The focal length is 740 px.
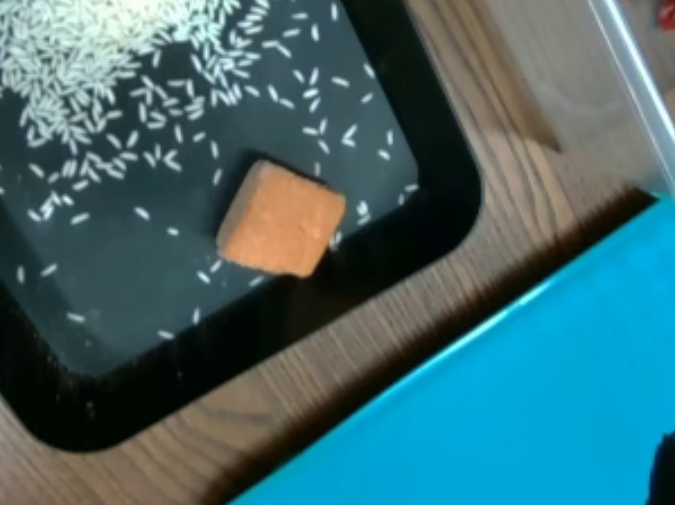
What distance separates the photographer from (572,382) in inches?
13.98

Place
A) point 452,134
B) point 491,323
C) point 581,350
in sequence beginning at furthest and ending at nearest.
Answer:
point 581,350 → point 491,323 → point 452,134

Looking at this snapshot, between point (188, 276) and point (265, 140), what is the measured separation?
62 mm

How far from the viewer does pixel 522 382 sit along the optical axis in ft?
1.143

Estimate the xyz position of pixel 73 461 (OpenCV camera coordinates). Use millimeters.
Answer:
(-110, 87, 307)

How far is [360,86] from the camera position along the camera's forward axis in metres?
0.289

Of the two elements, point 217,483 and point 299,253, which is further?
point 217,483

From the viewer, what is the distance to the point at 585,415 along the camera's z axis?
0.362 meters

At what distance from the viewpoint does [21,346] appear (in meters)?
0.275

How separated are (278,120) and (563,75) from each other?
108 mm

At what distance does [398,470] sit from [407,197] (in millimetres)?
128

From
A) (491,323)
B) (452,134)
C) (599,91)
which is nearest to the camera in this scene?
(599,91)

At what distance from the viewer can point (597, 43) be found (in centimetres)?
21.8

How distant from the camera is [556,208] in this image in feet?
1.084

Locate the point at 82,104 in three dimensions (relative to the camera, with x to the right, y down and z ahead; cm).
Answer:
(-9.4, -5.4, 26.3)

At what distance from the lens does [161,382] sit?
283 millimetres

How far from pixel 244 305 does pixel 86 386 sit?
0.230 feet

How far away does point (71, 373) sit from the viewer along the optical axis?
291 mm

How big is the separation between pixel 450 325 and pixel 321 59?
13.2cm

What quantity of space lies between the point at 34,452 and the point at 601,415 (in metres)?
0.259

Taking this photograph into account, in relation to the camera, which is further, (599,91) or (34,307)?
(34,307)

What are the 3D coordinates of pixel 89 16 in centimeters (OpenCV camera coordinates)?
(-8.9, -8.5, 25.5)
